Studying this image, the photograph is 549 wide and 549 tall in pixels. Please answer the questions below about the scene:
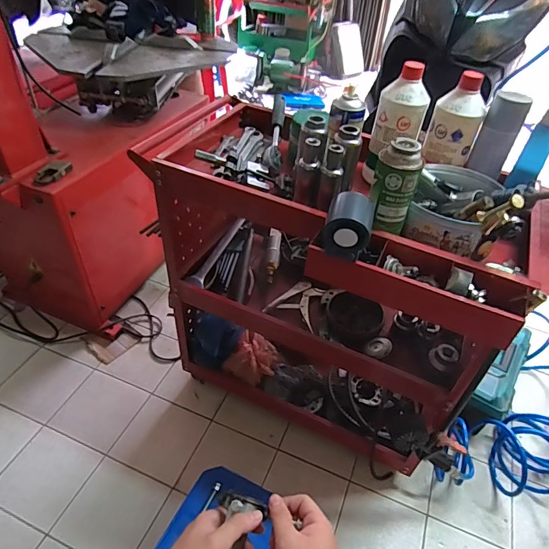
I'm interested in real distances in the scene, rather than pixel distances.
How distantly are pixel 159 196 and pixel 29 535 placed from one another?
828 millimetres

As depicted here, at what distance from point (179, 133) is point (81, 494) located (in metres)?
0.894

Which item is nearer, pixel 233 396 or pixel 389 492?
pixel 389 492

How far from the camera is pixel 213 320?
1110mm

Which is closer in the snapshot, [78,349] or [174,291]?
[174,291]

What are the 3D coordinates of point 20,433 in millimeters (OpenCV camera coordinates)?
(-685, 428, 1101)

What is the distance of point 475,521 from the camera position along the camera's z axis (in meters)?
1.015

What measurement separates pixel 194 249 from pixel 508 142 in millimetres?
705

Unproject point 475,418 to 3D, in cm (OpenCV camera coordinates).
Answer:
(52.3, 37.4, 106.1)

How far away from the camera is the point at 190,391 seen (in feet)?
4.014

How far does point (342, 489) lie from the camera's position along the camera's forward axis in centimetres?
105.6

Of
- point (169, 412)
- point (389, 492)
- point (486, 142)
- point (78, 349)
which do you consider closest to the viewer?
point (486, 142)

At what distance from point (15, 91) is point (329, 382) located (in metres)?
1.093

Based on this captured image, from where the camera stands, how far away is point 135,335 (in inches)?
53.82

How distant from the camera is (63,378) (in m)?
1.236

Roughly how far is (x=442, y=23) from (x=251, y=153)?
0.856 metres

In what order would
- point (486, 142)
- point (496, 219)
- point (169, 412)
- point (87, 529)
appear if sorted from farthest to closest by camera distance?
1. point (169, 412)
2. point (87, 529)
3. point (486, 142)
4. point (496, 219)

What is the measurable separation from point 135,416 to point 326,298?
0.639 metres

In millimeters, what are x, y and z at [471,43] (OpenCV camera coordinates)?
(644, -755, 1383)

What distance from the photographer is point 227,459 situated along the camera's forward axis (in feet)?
3.553

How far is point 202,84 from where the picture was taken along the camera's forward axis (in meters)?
2.177

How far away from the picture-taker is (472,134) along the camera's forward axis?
76.3cm

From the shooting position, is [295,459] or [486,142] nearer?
[486,142]
